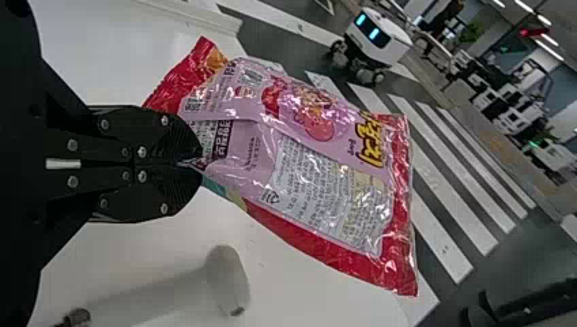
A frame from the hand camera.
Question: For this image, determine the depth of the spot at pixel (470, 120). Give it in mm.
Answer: 6156mm

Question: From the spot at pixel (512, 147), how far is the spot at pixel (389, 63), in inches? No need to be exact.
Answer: 160in

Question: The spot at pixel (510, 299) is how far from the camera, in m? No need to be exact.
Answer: 2.31m

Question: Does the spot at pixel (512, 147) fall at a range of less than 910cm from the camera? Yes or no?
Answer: yes

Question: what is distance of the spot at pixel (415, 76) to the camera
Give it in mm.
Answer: 6132mm

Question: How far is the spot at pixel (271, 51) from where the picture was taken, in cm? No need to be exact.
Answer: 283cm

